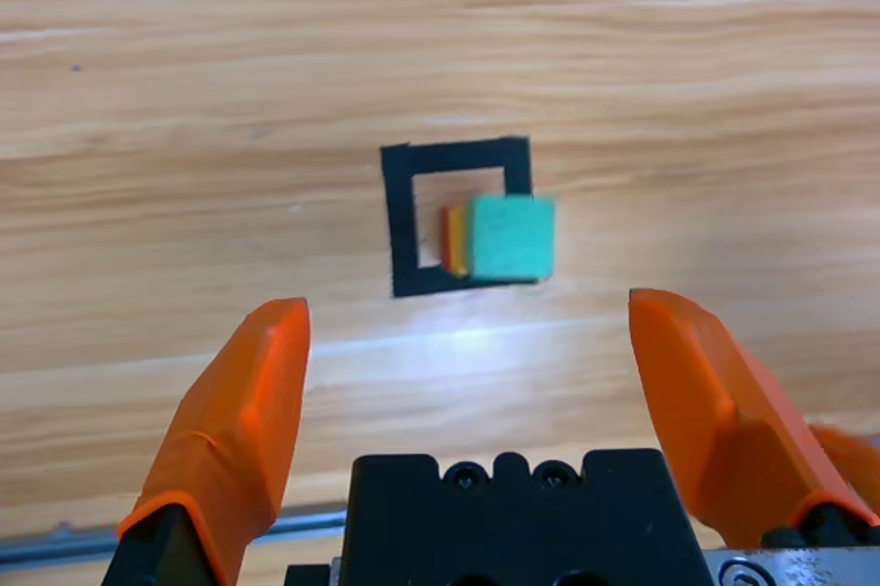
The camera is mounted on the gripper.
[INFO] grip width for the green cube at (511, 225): 4.3 cm
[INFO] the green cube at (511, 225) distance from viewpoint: 29.4 cm
